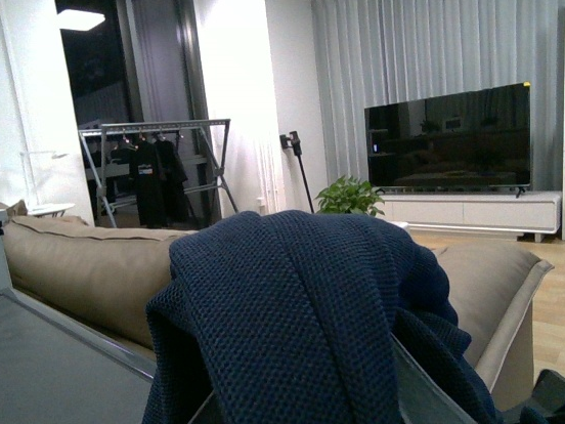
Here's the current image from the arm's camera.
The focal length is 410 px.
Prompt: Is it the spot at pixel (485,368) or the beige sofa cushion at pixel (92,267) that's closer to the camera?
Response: The spot at pixel (485,368).

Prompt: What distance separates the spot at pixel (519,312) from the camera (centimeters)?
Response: 82.6cm.

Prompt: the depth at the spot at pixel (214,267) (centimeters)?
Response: 7.1cm.

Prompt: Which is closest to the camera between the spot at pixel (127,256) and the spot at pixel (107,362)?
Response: The spot at pixel (107,362).

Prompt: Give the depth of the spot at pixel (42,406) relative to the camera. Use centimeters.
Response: 32.2cm.

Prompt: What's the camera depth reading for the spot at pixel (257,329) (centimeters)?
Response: 6.3cm.

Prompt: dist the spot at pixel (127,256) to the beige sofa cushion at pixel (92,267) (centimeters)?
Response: 9.0cm.

